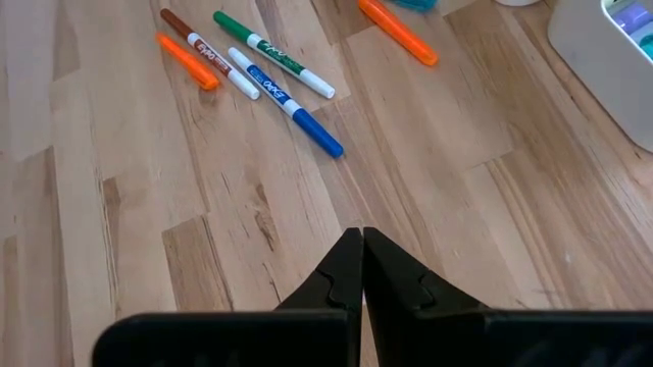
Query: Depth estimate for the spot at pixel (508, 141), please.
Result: I'd say 218 mm.
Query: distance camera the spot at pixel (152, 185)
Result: It's about 264 mm away.
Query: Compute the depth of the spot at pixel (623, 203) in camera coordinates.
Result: It's roughly 196 mm from the lens.
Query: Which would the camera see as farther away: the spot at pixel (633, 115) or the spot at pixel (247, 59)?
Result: It's the spot at pixel (247, 59).
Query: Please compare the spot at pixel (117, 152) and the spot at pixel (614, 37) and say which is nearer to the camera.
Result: The closer one is the spot at pixel (614, 37).
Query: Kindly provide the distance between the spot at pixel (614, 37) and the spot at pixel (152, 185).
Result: Around 319 mm, point to point.
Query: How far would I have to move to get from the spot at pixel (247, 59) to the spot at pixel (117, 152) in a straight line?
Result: Around 136 mm, point to point.
